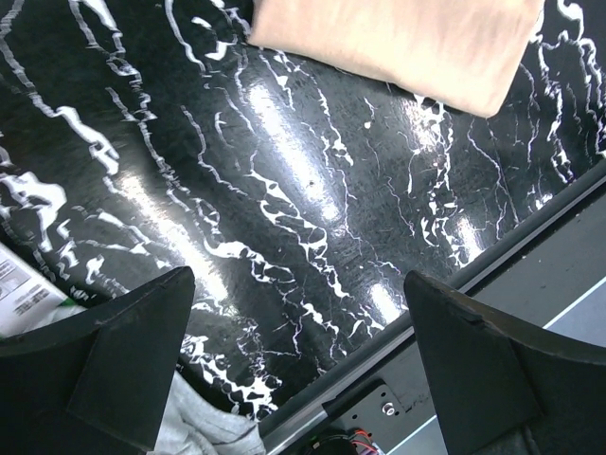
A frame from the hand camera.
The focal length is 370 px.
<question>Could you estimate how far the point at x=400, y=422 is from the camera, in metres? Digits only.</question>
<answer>0.442</answer>
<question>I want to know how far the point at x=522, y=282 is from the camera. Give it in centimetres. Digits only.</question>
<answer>43.9</answer>
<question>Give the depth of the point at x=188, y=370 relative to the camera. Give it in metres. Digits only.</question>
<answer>0.334</answer>
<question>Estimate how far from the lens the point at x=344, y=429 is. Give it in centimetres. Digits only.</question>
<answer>41.4</answer>
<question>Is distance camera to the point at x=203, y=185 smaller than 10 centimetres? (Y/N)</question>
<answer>N.</answer>
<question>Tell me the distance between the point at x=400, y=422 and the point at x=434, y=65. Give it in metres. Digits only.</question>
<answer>0.393</answer>
